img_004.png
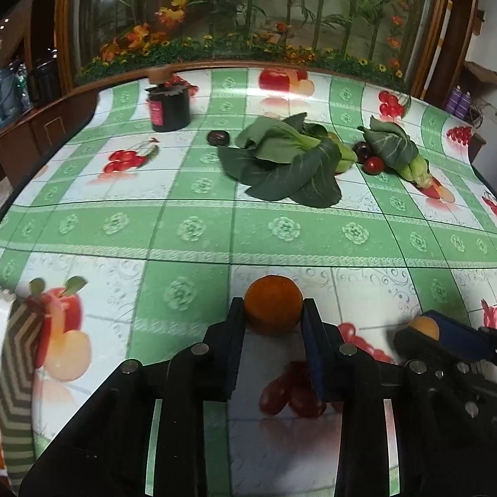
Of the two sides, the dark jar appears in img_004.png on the left.
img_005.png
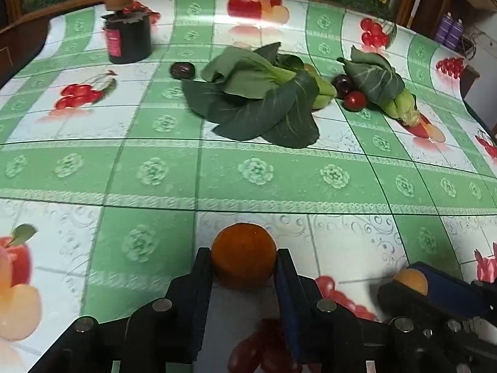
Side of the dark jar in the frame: left.
